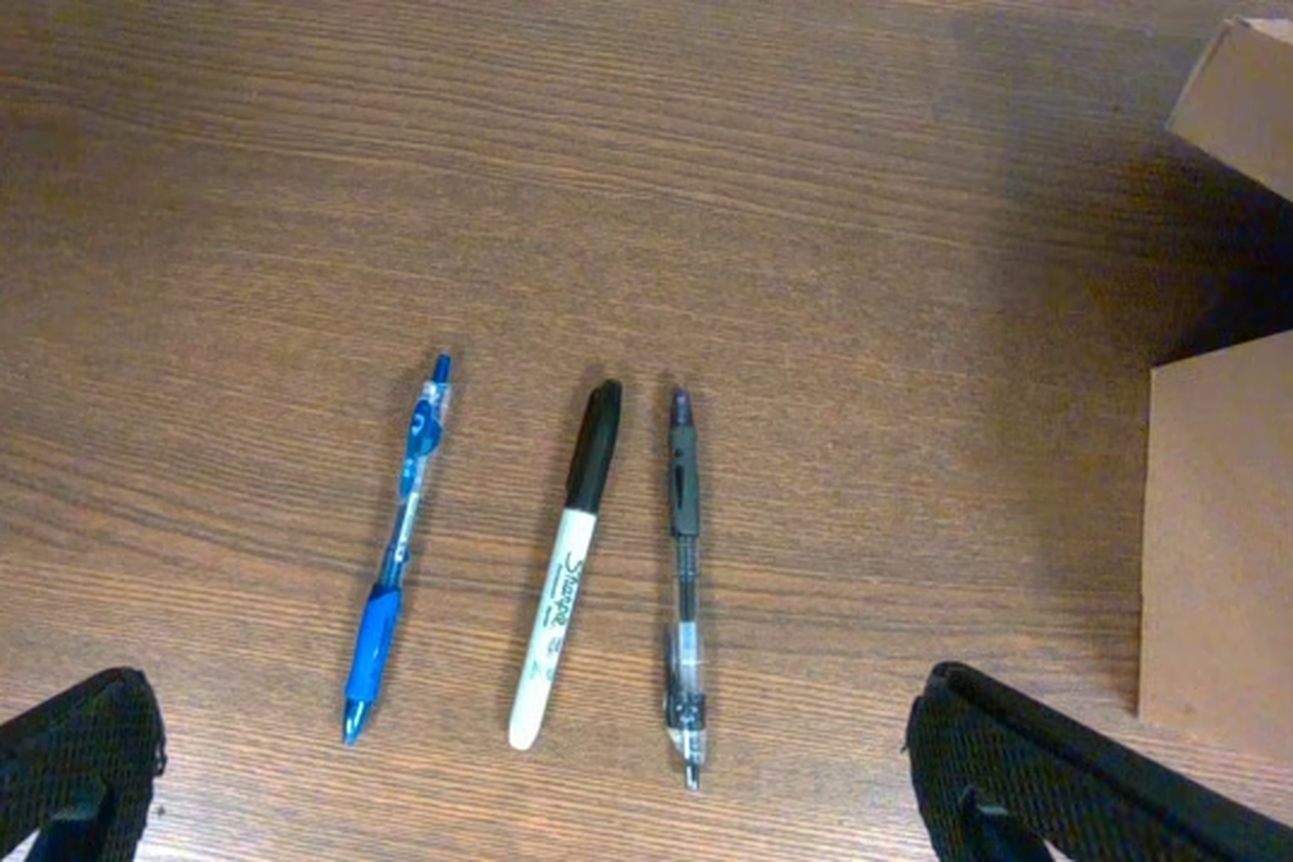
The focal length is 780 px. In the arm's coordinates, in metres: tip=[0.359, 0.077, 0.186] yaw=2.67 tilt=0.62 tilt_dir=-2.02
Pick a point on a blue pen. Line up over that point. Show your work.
Blue pen: pixel (384, 606)
Going straight down, the gripper lands at: (552, 613)
Offset right in the image: about -0.060 m
Offset up in the image: about 0.002 m
Image right, in the arm's axes = (cos(yaw), sin(yaw)) = (cos(2.67), sin(2.67)) = (-0.891, 0.454)
Image up, in the arm's axes = (-sin(yaw), cos(yaw)) = (-0.454, -0.891)
Move = offset right * image right + offset up * image up = -0.060 * (-0.891, 0.454) + 0.002 * (-0.454, -0.891) = (0.053, -0.029) m
Goal = tip + move = (0.359, 0.077) + (0.053, -0.029) = (0.412, 0.048) m
Distance to move = sqrt(0.053^2 + (-0.029)^2) = 0.060 m
Lined up already (within 0.02 m)? 0.060 >= 0.02, so no
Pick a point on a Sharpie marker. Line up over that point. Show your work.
Sharpie marker: pixel (602, 417)
Going straight down, the gripper lands at: (552, 613)
Offset right in the image: about 0.018 m
Offset up in the image: about 0.071 m
Image right, in the arm's axes = (cos(yaw), sin(yaw)) = (cos(2.67), sin(2.67)) = (-0.891, 0.454)
Image up, in the arm's axes = (-sin(yaw), cos(yaw)) = (-0.454, -0.891)
Move = offset right * image right + offset up * image up = 0.018 * (-0.891, 0.454) + 0.071 * (-0.454, -0.891) = (-0.048, -0.055) m
Goal = tip + move = (0.359, 0.077) + (-0.048, -0.055) = (0.311, 0.022) m
Distance to move = sqrt((-0.048)^2 + (-0.055)^2) = 0.073 m
Lined up already (within 0.02 m)? 0.073 >= 0.02, so no
